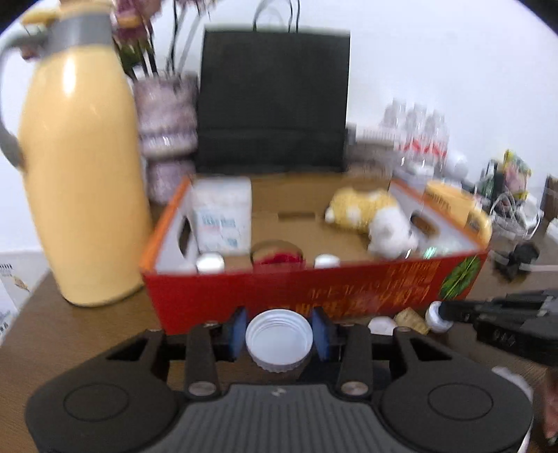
Q: how much behind the point at <119, 340> is the point at <243, 211>
[A] 3.2in
[B] 2.1in
A: A
Q: how far away is the point at <75, 140> from the camera in this shot
[A] 10.2in
[B] 1.8in
[C] 3.2in
[D] 5.7in
A: D
Q: Tell me the distance between the point at <75, 140> and the point at <119, 340>.
[A] 6.9in
[B] 31.7in
[C] 19.0in
[D] 11.4in
A: A
